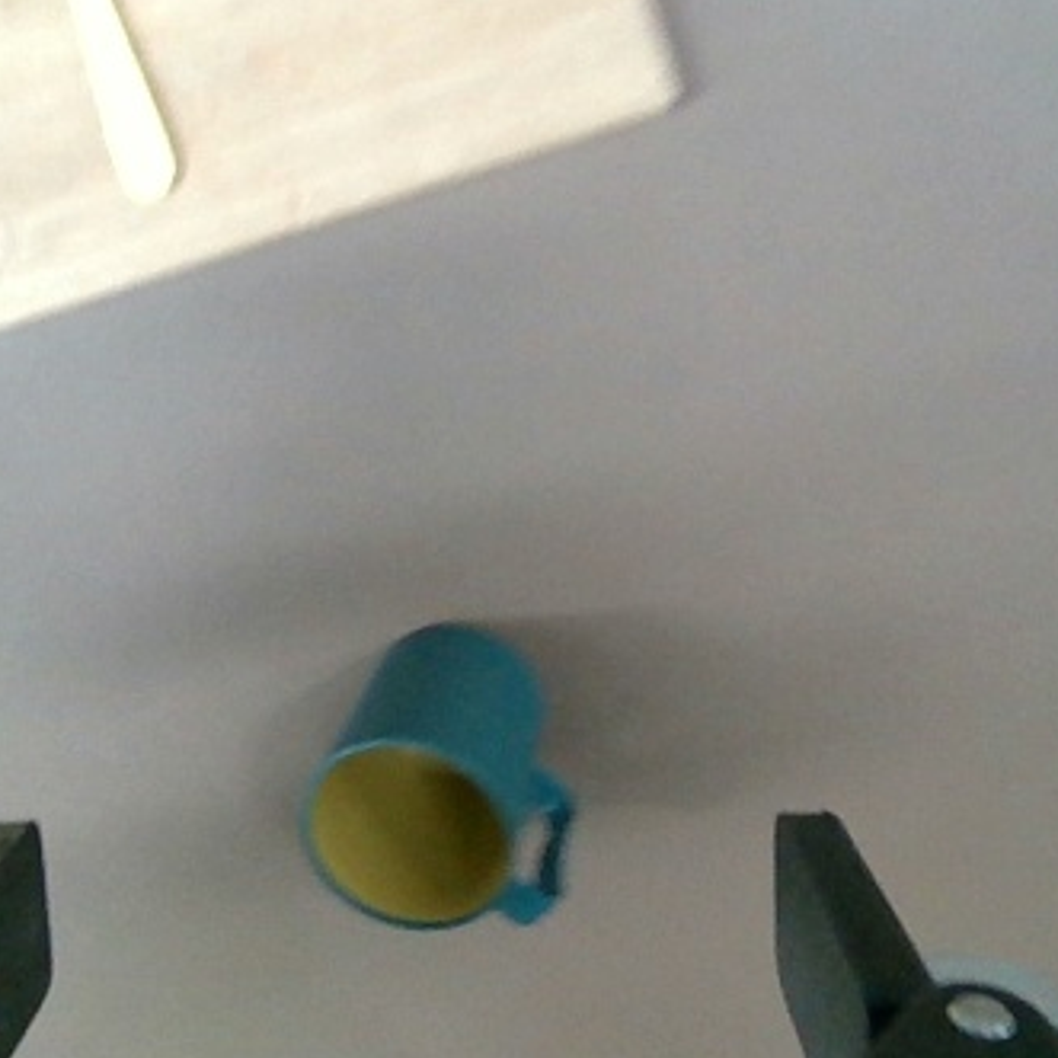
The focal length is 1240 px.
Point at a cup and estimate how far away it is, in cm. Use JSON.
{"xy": [429, 797], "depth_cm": 49.8}
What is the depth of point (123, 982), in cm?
61.7
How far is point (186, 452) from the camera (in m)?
0.523
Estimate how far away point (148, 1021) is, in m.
0.623
